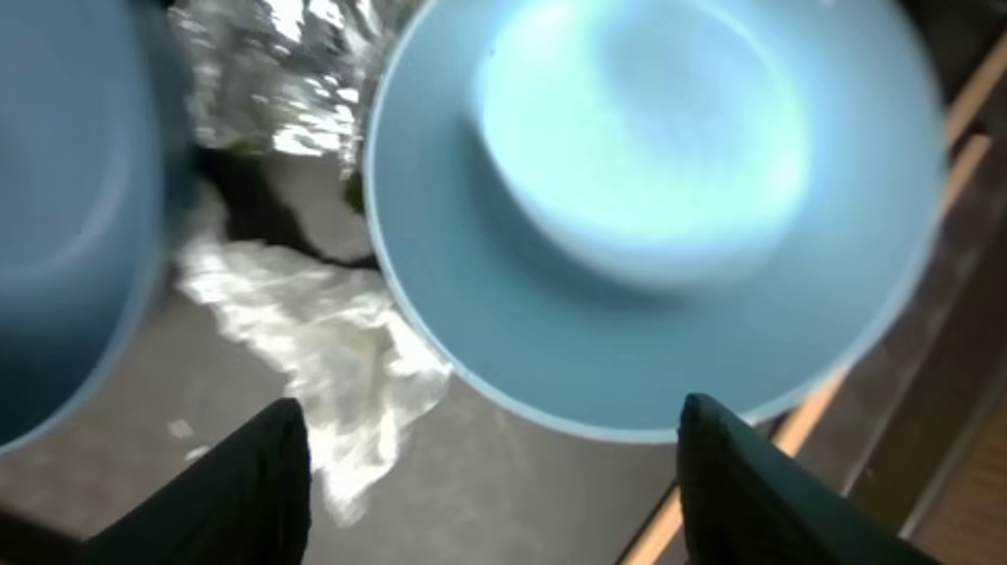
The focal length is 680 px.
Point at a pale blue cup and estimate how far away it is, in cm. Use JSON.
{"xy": [639, 260], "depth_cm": 17.8}
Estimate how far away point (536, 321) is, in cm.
17.2
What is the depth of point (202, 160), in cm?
21.0
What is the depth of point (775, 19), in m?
0.150
